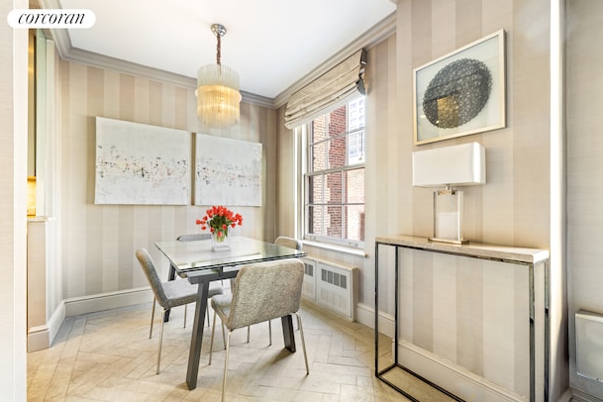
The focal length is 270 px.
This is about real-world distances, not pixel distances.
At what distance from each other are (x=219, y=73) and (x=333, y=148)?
164 centimetres

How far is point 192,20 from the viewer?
2415 millimetres

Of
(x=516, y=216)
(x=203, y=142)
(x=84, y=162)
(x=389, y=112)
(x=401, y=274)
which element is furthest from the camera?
(x=203, y=142)

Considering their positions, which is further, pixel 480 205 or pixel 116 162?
pixel 116 162

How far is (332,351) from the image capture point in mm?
2229

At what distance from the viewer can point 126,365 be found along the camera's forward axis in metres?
2.05

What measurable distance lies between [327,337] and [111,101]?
3.47 meters

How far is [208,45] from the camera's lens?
9.19 feet

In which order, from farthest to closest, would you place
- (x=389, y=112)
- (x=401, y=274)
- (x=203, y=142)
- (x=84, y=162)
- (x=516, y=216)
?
(x=203, y=142), (x=84, y=162), (x=389, y=112), (x=401, y=274), (x=516, y=216)

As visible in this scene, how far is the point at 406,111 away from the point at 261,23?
1.55 meters

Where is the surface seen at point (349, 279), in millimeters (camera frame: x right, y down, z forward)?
(496, 816, 2781)

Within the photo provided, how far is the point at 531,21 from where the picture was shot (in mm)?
1410

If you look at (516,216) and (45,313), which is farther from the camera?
(45,313)

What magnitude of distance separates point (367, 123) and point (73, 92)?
3168mm

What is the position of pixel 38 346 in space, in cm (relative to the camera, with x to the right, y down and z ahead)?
(-220, 121, 227)

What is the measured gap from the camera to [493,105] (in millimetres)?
1537

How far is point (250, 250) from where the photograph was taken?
233 cm

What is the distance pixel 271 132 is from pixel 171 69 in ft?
5.12

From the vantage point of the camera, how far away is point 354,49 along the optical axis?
2771 millimetres

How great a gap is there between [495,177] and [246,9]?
90.4 inches

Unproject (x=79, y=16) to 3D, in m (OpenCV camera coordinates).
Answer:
(-0.86, -0.72, 1.06)

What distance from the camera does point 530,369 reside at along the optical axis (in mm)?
1258

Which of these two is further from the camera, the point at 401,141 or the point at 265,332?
the point at 265,332
